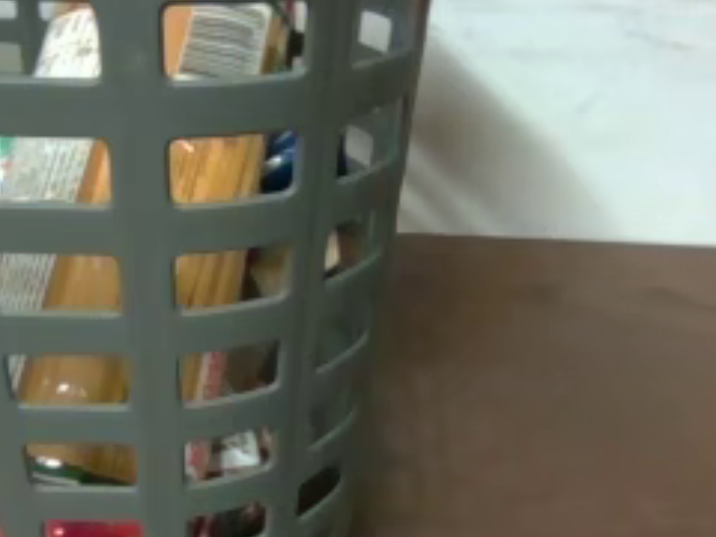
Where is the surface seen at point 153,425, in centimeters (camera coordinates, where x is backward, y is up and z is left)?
(-20.2, -3.3, 4.3)

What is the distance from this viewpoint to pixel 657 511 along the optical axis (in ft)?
1.256

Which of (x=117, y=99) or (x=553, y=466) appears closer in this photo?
(x=117, y=99)

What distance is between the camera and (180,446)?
0.674 feet

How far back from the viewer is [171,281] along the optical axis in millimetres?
184

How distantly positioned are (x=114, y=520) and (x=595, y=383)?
1.010 feet

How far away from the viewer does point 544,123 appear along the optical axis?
599 millimetres

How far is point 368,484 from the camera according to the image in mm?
393

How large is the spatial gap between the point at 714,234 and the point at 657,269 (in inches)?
2.39

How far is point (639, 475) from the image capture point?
0.405m

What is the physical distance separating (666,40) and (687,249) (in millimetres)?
134

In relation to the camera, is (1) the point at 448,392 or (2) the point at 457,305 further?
(2) the point at 457,305

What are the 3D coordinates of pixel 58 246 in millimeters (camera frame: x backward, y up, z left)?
(-179, 4, 55)

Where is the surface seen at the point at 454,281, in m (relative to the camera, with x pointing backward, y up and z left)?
(-0.571, -0.009, -0.057)

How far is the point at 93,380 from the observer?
0.213 metres

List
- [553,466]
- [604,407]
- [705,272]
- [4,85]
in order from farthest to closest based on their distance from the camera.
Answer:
[705,272]
[604,407]
[553,466]
[4,85]

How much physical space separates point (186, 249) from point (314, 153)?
3.0cm

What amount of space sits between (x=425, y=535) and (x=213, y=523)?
0.151 metres

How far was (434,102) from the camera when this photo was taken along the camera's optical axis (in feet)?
1.959

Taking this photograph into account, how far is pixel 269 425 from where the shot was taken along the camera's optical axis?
214 millimetres

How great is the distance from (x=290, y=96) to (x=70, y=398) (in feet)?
0.277

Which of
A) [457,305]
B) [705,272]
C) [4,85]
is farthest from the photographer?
[705,272]
